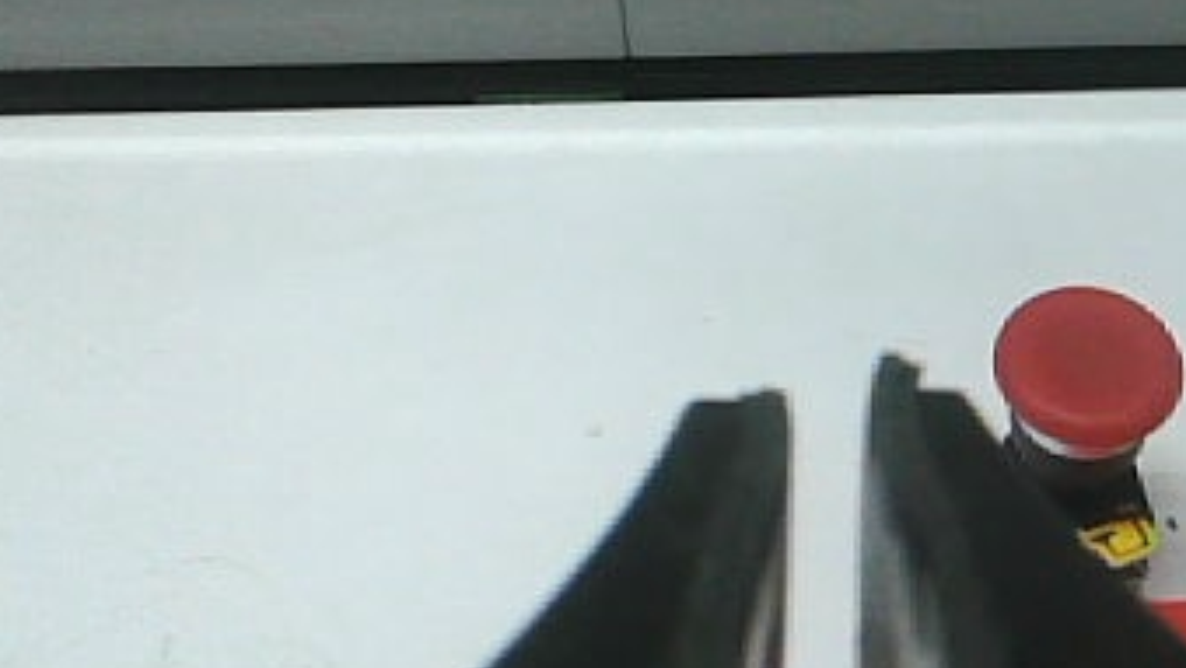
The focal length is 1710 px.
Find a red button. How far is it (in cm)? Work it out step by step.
Pixel: (1089, 375)
Edges: (1050, 290), (1128, 447)
Apparent size = sqrt((1128 - 1050)**2 + (447 - 290)**2) = 175 px
Actual size ~ 3.7 cm
Depth = focal length * actual size / apparent size = 1710 * 3.7 / 175 = 36.2 cm
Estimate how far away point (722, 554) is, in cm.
9.5
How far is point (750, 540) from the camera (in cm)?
9.9
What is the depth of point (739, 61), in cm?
51.6
